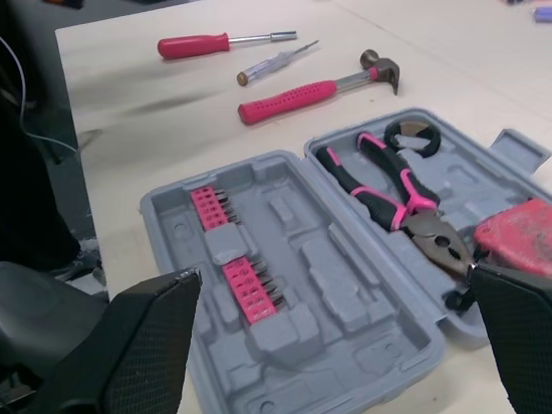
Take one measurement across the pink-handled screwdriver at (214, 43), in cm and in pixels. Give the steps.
True size ≈ 17.9 cm
Edges: (157, 49), (296, 36)
Size in the image = sqrt((296 - 157)^2 + (49 - 36)^2) = 140 px
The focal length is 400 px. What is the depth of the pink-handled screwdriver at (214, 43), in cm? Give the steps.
Distance from the camera = focal length * true size / size in the image = 400 * 17.9 / 140 = 51.1 cm
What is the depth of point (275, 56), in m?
0.477
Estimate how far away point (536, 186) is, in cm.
26.5
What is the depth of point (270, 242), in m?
0.261
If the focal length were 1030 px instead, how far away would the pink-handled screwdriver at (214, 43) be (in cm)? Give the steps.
Distance from the camera = focal length * true size / size in the image = 1030 * 17.9 / 140 = 131.7 cm
